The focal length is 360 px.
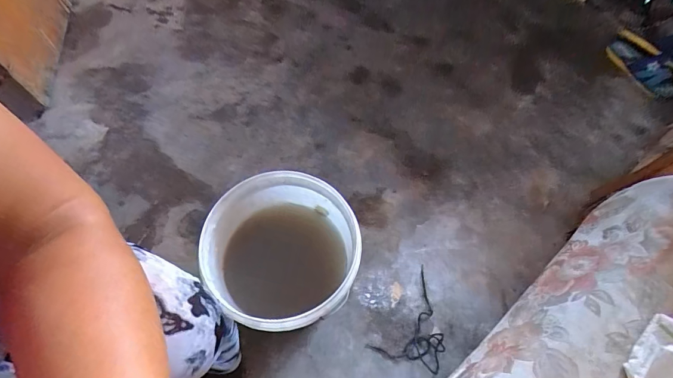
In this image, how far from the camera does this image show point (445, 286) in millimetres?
796

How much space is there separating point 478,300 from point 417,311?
136 mm

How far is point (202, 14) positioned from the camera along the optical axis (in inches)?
43.08

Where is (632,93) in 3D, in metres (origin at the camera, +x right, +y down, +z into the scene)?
(0.910, -0.293, 1.110)

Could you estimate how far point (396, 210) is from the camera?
0.875 meters

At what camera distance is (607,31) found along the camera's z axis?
115.8 centimetres

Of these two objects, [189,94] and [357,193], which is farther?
[189,94]

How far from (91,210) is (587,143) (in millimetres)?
1077

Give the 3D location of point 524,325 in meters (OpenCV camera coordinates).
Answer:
(0.280, 0.204, 0.538)

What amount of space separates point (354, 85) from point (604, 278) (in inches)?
30.96

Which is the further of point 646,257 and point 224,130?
point 224,130

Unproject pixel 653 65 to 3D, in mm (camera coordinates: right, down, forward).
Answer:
(918, -358, 1045)

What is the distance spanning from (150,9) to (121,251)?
1.127 m

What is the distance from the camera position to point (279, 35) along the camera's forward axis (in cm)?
109.0

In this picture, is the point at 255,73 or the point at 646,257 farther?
the point at 255,73

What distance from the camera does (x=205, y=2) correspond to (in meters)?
1.124

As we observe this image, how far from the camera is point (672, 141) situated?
28.29 inches

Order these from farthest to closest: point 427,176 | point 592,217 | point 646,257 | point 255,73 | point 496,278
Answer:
point 255,73
point 427,176
point 496,278
point 592,217
point 646,257

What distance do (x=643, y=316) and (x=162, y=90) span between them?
1134 millimetres

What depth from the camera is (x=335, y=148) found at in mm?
944

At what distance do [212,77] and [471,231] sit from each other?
2.606 feet

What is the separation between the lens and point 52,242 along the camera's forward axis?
0.790 feet

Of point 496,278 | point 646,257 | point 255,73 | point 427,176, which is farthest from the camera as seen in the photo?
point 255,73
